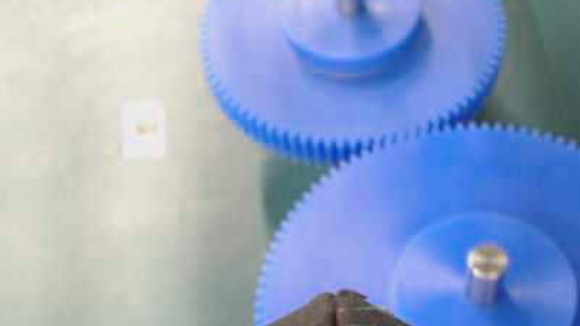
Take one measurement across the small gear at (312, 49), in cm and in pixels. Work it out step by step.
Real size ≈ 12.1 cm
Endpoints: (201, 49), (504, 49)
Apparent size = 504 − 201 = 303 px
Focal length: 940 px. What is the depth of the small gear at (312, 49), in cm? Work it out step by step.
Distance = focal length × real size ÷ apparent size = 940 × 12.1 ÷ 303 = 37.5 cm
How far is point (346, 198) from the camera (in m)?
0.34
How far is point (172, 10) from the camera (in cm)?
46.2
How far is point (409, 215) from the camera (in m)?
0.33
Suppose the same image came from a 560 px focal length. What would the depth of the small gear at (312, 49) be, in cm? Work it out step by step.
Distance = focal length × real size ÷ apparent size = 560 × 12.1 ÷ 303 = 22.4 cm
